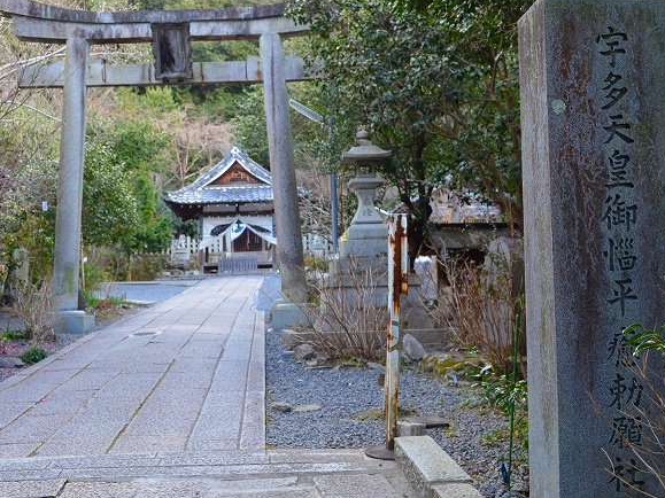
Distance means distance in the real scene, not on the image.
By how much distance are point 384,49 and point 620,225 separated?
625 centimetres

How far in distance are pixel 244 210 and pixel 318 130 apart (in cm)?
1767

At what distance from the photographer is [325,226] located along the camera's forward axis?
908 inches

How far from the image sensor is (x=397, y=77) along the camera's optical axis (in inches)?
327

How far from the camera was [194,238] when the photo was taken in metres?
35.7

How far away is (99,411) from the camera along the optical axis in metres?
5.72

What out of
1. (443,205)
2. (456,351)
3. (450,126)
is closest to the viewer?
(456,351)

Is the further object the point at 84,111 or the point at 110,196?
the point at 110,196

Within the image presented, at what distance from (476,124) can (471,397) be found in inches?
161

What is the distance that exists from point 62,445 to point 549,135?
140 inches

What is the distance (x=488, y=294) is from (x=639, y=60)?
412 cm

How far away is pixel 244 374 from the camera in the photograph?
7.39m

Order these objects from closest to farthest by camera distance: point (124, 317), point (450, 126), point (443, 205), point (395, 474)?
point (395, 474) → point (450, 126) → point (124, 317) → point (443, 205)

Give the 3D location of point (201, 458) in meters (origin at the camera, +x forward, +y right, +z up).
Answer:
(4.35, -0.77, -1.23)

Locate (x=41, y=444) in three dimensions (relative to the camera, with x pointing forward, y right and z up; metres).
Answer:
(4.69, -1.86, -1.26)

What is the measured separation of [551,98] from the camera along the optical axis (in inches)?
109

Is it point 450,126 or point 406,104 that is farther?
point 450,126

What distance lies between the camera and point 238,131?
106ft

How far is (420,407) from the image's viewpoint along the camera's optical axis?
5.60 m

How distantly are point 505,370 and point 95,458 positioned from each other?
3205 millimetres

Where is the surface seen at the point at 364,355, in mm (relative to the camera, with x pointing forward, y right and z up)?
(8095, 345, -1148)

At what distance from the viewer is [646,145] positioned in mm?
2800

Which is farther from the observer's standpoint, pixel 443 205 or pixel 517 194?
pixel 443 205
